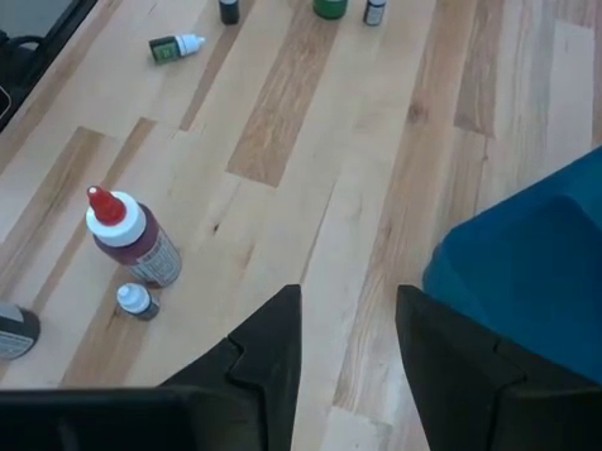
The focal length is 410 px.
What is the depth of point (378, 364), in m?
0.292
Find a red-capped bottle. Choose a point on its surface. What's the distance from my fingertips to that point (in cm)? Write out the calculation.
Where the fingertips would meet: at (349, 300), depth ≈ 10.9 cm
Red-capped bottle: at (129, 235), depth ≈ 21.9 cm
Forward = object depth - fingertip depth = 21.9 - 10.9 = 11.0 cm
Right of the fingertips ≈ -10.7 cm
Down from the fingertips ≈ -1.5 cm
Straight-line distance = √(forward² + right² + down²) = √(11.0² + (-10.7)² + (-1.5)²) = 15.4 cm
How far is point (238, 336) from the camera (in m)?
0.076
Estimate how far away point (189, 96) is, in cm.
36.5
